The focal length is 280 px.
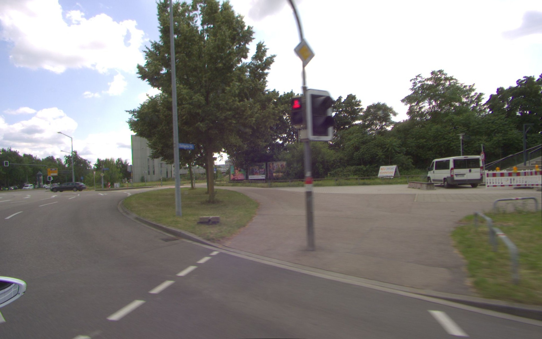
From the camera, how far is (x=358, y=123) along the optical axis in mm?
54156

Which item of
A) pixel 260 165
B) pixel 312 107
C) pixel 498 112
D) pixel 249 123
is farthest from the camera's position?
pixel 260 165

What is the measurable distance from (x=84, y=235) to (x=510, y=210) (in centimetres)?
1322

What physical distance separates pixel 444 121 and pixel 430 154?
1072 centimetres

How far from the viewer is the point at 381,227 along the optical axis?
25.2 feet

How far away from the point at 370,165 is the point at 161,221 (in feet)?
122

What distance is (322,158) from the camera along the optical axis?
41536 mm

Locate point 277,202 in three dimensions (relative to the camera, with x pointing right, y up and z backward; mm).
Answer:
(358, -1491, -15554)

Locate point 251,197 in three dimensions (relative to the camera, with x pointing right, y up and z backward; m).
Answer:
(-1.46, -1.55, -19.93)

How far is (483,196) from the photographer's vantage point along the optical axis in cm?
1352

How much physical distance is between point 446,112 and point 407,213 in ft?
124

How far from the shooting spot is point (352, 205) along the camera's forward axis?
12446 millimetres

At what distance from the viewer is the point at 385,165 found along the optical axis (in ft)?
132

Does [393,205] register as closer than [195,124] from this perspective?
Yes

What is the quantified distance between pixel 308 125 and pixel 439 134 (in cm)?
4061

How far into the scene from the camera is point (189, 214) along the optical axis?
441 inches

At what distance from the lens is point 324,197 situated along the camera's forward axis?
17.1 m

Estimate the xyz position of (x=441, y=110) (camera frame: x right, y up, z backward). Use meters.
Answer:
(25.18, 9.18, -40.92)

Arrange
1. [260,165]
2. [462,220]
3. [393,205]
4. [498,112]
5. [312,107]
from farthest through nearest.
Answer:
[260,165], [498,112], [393,205], [462,220], [312,107]

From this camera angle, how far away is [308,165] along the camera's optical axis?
4186cm

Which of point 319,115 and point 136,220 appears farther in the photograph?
point 136,220

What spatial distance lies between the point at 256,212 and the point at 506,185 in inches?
619

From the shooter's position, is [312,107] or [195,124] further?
[195,124]
